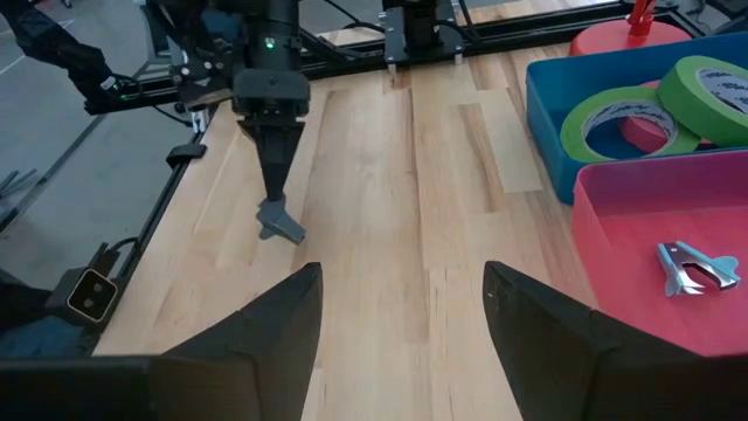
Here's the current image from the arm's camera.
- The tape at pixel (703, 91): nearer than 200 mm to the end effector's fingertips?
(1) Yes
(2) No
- 2
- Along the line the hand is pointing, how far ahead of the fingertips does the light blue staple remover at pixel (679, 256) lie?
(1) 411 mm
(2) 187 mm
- 2
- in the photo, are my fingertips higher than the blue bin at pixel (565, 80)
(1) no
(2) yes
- 1
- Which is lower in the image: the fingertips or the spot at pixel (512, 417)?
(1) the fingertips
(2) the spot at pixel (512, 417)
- 2
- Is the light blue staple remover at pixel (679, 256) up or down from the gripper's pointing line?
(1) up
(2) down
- 2
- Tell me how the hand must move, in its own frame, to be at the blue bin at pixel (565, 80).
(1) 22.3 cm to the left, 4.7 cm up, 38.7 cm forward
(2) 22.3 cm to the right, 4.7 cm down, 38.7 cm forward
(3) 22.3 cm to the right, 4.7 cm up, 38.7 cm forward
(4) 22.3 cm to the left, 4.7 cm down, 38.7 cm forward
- 3
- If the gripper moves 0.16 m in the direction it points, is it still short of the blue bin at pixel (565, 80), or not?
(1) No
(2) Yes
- 2
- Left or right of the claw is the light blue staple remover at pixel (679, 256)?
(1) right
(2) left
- 1
